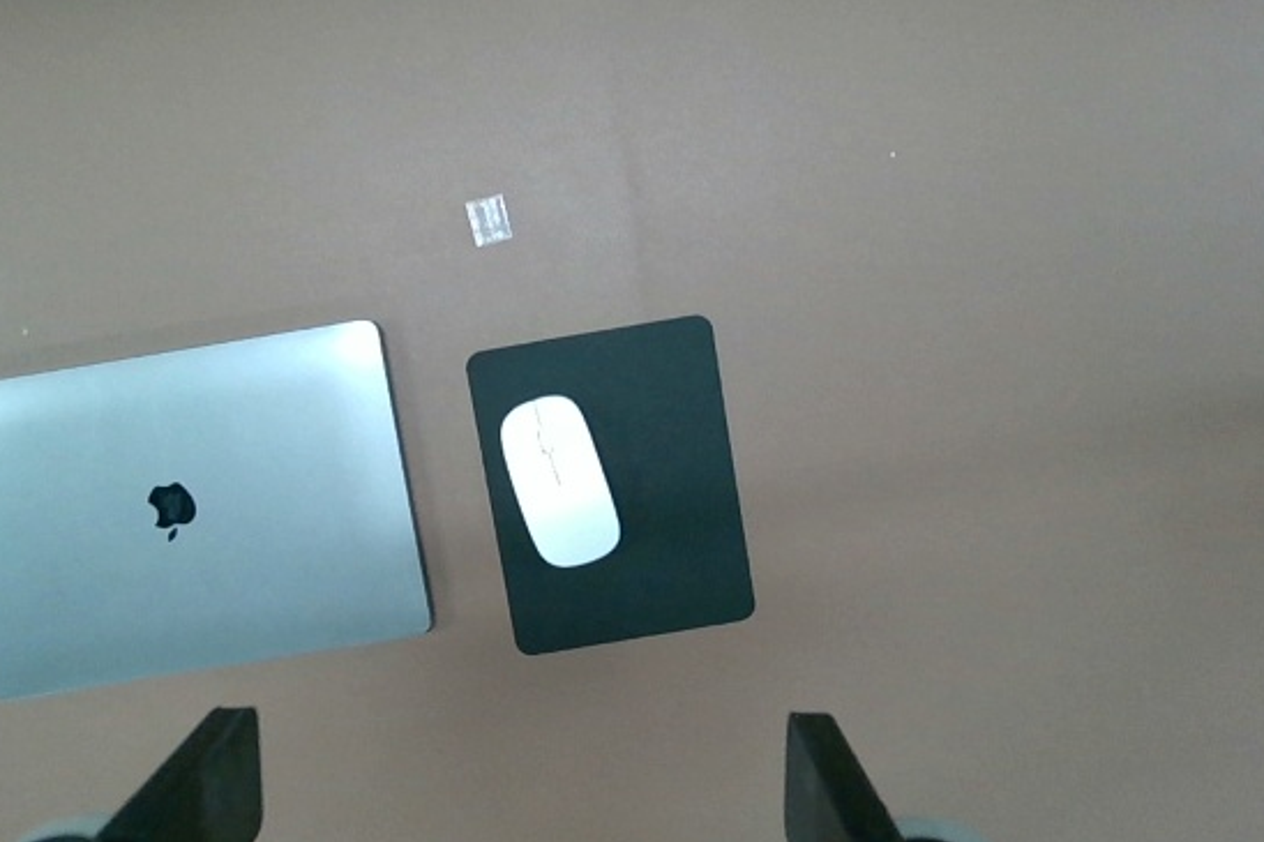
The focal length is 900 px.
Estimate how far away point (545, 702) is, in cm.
61.2
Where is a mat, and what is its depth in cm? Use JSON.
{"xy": [672, 487], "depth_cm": 59.6}
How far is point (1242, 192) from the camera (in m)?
0.577
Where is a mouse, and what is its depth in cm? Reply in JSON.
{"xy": [561, 478], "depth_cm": 58.8}
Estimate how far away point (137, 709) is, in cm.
61.2
